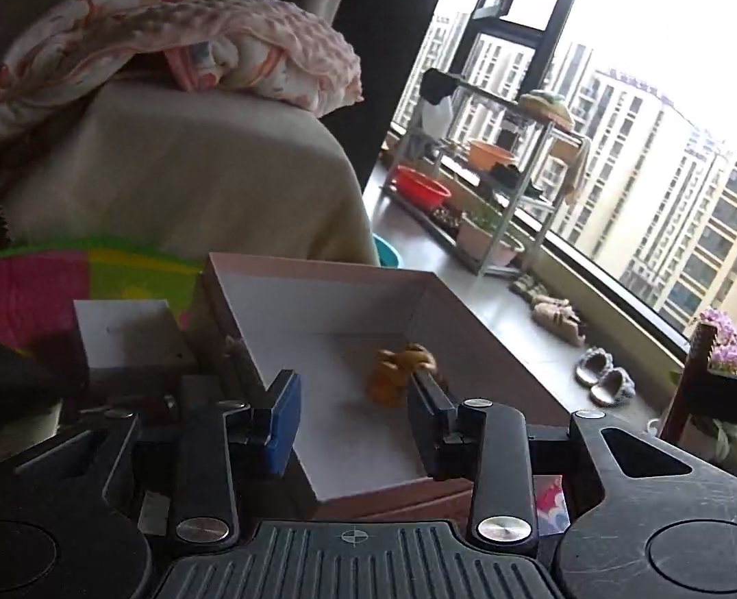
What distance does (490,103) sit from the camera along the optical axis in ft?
8.157

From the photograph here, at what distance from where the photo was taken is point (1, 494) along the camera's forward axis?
5.9 centimetres

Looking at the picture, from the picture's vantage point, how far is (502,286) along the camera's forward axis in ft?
7.407

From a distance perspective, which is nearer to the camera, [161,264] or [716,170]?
[161,264]

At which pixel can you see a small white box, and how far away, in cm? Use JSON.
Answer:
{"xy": [133, 342], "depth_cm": 28.5}

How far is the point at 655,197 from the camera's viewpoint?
209.8cm

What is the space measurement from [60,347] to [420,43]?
0.986 metres

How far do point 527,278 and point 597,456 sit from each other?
2374 millimetres

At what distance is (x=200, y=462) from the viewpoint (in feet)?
0.252

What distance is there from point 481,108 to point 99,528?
2837 millimetres

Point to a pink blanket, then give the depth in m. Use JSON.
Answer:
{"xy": [185, 44], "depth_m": 0.379}

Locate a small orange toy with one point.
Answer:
[398,373]

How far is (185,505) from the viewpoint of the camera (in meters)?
0.067

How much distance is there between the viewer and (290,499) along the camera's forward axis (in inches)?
8.15

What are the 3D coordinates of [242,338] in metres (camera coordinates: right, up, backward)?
(-0.065, -0.021, -0.260)

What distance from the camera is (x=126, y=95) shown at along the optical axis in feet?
1.219

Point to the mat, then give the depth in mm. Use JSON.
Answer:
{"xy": [29, 297], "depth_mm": 304}

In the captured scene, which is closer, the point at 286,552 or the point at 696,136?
the point at 286,552

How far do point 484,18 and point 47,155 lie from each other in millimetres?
3057

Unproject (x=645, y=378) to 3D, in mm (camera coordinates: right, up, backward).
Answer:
(1102, -333, -1817)

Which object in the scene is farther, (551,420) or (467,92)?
(467,92)
